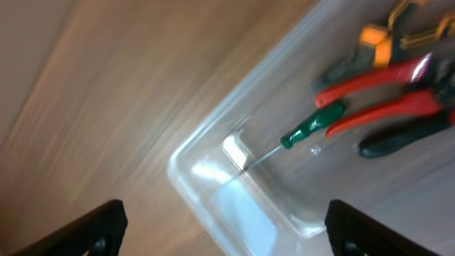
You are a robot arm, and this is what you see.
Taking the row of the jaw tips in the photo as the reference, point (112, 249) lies below it.
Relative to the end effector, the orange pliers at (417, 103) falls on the right.
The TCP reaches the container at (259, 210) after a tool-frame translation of 4.0 centimeters to the right, 14.8 centimeters down and 14.5 centimeters forward.
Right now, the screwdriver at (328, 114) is 16.8 centimeters from the gripper tips.
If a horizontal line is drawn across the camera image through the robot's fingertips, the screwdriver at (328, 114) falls above it.
